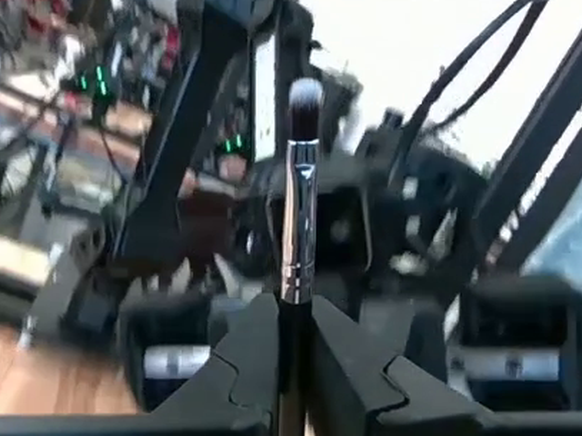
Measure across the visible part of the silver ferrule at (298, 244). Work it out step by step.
Physical size: about 3.3 cm
Edges: (297, 303), (301, 142)
Apparent size = sqrt((301 - 297)^2 + (303 - 142)^2) = 161 px
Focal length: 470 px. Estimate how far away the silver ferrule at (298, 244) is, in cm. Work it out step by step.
Distance = focal length * physical size / apparent size = 470 * 3.3 / 161 = 9.6 cm
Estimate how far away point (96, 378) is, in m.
0.473
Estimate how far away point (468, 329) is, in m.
0.192
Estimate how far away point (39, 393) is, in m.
0.422
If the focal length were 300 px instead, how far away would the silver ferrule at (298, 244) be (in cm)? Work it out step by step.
Distance = focal length * physical size / apparent size = 300 * 3.3 / 161 = 6.1 cm
